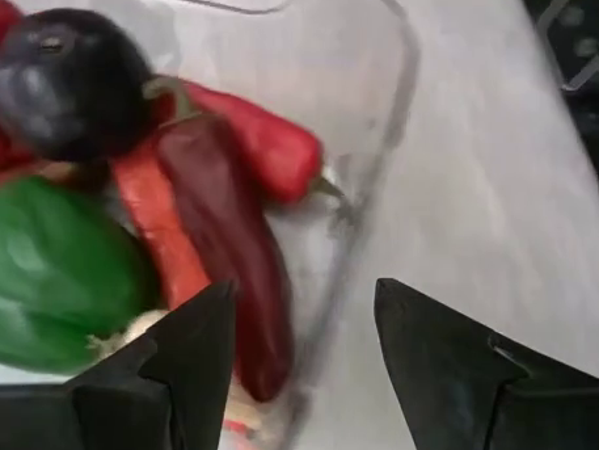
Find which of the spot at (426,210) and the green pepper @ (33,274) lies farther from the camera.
The spot at (426,210).
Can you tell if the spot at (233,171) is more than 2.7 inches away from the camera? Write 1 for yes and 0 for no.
1
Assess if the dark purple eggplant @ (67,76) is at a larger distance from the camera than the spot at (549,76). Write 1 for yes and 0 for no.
0
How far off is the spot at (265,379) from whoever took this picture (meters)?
0.165 meters.
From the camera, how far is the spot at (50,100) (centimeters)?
14.7 centimeters.
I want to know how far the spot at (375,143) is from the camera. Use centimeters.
23.7 centimeters.
